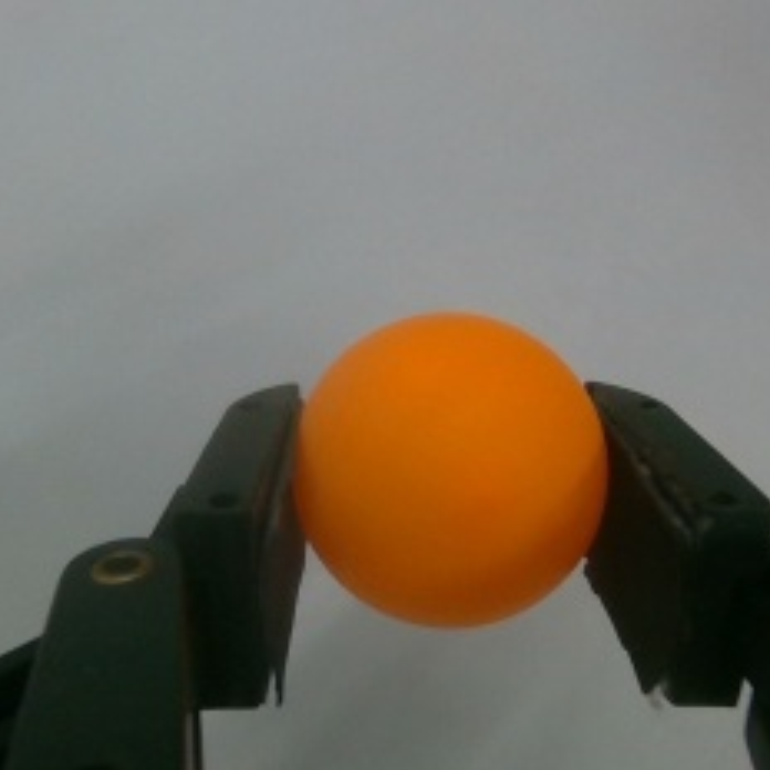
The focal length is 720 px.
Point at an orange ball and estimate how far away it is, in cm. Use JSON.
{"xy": [453, 443], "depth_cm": 6.8}
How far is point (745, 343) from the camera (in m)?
0.23
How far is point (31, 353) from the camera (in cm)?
18.0
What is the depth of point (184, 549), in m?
0.07
